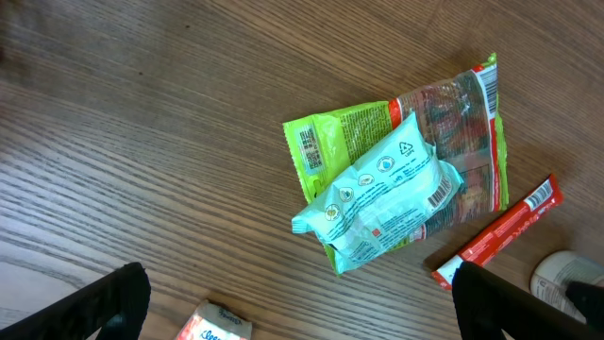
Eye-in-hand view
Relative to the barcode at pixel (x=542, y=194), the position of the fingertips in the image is lower.
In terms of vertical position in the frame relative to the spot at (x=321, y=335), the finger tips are further up.
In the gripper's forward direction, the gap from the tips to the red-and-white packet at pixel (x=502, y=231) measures 165mm.
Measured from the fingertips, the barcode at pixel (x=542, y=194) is 306mm away.
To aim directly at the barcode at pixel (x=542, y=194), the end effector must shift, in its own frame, down.
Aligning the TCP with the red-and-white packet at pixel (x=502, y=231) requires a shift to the right.
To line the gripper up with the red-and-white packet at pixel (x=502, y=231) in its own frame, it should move 191mm to the right and 108mm down.
